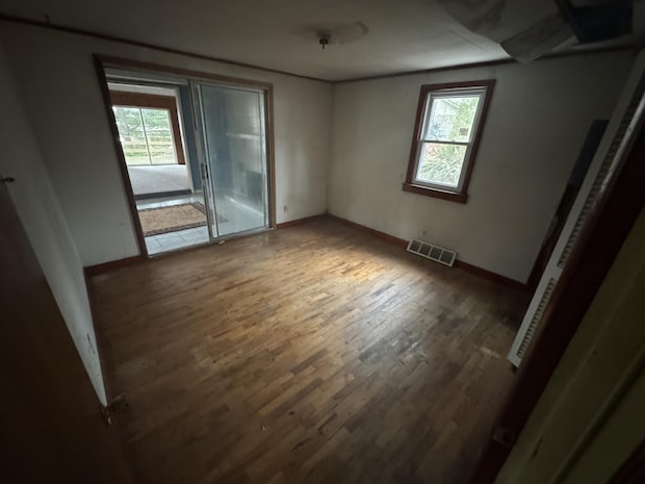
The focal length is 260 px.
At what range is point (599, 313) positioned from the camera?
38cm

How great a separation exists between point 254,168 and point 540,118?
11.1ft

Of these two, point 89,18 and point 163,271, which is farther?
point 163,271

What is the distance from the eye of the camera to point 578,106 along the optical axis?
2.34 m

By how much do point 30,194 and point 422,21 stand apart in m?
2.52

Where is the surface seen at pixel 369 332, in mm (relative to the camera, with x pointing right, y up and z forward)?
(404, -774, 2251)

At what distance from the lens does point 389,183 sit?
3.92 m

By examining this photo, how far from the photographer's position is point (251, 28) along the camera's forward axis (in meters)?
2.08

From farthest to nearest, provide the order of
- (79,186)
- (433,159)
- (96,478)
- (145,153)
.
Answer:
1. (145,153)
2. (433,159)
3. (79,186)
4. (96,478)

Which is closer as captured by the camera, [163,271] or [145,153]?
[163,271]

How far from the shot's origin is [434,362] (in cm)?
199

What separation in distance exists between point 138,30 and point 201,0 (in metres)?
1.01

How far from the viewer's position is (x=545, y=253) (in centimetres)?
269

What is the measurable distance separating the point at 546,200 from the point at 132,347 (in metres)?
3.91

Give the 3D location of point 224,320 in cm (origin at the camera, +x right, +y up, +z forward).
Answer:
(-86, -69, 230)

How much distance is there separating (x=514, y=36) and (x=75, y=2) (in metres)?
2.83

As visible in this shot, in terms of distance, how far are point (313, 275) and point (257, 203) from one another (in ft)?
5.64

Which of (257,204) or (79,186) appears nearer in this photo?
(79,186)

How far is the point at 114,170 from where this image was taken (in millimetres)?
2745

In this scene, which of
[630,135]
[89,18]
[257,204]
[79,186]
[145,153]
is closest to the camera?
[630,135]

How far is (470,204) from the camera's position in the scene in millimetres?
3173

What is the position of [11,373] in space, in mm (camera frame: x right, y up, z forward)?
(-488, -206, 406)

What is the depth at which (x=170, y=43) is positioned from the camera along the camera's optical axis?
2520 mm
